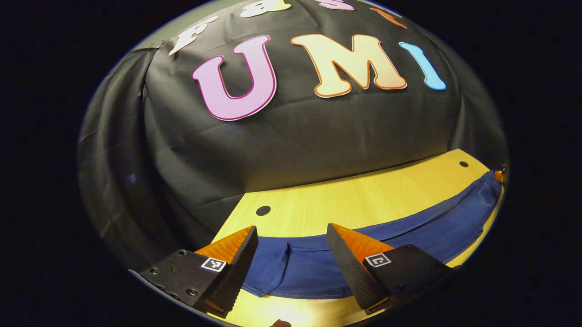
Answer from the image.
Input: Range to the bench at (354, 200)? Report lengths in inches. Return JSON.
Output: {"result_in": 15.7}
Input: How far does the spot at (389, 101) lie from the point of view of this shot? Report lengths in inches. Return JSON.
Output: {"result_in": 13.7}
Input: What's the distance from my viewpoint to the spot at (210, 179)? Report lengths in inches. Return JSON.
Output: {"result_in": 22.1}
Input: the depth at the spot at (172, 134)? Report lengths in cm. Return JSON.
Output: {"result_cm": 45.5}
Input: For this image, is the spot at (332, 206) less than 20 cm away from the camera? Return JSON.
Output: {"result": false}
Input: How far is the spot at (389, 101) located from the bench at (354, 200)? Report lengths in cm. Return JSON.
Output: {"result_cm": 38.1}
